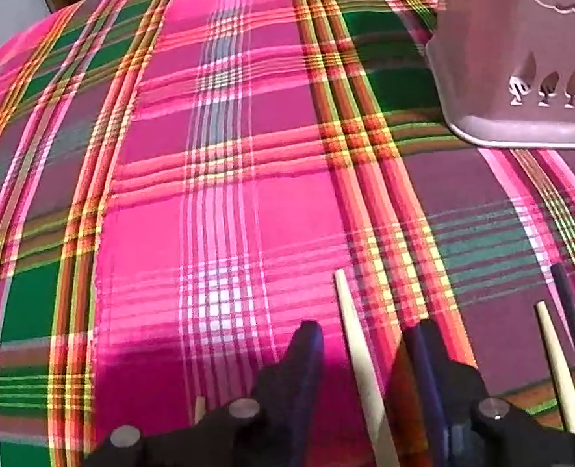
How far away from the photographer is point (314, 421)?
0.372 feet

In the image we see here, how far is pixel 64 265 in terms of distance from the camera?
16.3 cm

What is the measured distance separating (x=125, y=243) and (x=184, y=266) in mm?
34

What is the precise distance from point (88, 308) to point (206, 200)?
6.8 centimetres

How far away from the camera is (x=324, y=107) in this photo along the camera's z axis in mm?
188

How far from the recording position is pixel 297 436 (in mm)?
76

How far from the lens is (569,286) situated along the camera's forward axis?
0.12 metres

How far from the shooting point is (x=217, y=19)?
0.26 metres

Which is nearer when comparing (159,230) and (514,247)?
(514,247)

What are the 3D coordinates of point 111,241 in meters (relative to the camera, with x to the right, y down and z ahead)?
(-0.078, 0.004, 0.165)

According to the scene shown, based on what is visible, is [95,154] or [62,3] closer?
[95,154]

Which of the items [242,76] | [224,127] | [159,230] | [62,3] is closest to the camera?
[159,230]

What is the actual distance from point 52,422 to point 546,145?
0.24 metres

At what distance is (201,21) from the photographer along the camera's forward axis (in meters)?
0.27

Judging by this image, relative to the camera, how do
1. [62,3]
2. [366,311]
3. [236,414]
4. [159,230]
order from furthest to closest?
[62,3] → [159,230] → [366,311] → [236,414]

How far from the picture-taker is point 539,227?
132 millimetres

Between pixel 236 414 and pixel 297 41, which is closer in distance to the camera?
pixel 236 414

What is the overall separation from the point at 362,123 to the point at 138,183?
4.30 inches

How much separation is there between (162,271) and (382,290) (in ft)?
0.28

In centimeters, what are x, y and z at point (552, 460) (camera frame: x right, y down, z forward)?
(4.7, 4.4, 5.3)

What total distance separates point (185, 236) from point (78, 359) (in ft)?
0.22

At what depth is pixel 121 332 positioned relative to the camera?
0.14m

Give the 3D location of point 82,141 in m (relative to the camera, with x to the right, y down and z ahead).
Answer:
(-0.123, -0.052, 0.210)
